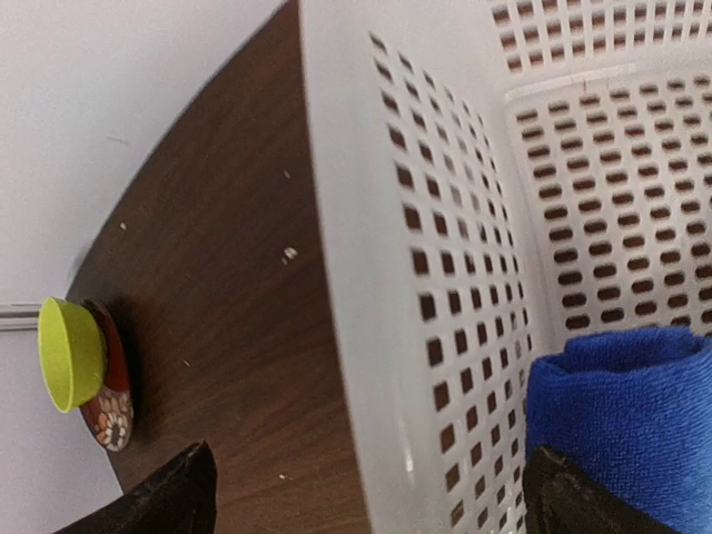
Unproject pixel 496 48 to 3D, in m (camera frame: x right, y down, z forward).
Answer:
(0.054, -0.094, 0.127)

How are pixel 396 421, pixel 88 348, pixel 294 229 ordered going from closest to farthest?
pixel 396 421 → pixel 294 229 → pixel 88 348

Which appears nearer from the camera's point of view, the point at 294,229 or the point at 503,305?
the point at 503,305

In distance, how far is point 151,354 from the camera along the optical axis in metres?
0.28

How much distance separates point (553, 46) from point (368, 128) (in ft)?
0.36

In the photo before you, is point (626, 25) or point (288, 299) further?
point (288, 299)

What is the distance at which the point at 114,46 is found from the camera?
18.9 cm

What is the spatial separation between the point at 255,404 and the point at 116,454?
10.18 inches

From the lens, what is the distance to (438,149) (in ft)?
0.35

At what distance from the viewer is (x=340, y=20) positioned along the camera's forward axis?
0.08 meters

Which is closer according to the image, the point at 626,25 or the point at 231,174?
the point at 626,25

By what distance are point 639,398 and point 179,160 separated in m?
0.32

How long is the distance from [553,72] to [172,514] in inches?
8.25

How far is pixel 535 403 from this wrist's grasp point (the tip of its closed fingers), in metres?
0.05

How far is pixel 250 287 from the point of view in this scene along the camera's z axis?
22.6cm

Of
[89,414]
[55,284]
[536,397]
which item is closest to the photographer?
[536,397]

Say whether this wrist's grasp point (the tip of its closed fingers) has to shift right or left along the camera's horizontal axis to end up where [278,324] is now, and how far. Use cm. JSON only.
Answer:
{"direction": "left", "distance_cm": 5.2}

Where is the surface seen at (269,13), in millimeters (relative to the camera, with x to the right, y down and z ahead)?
(-73, -202, 231)

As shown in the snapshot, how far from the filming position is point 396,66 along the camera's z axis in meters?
0.10

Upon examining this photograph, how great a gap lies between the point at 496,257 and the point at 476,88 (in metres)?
0.07

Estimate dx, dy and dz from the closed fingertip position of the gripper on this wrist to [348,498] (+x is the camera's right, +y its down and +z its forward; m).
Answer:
(-0.011, 0.076, 0.100)

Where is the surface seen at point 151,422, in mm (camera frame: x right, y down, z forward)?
(-191, 129, 281)

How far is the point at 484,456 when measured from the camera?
9.4cm

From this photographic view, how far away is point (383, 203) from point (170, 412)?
28.0cm

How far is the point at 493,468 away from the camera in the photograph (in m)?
0.10

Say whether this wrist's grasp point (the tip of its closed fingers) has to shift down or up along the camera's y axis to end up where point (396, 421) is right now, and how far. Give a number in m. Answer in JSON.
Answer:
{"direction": "up", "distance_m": 0.024}

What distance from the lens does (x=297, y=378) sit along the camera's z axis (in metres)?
0.21
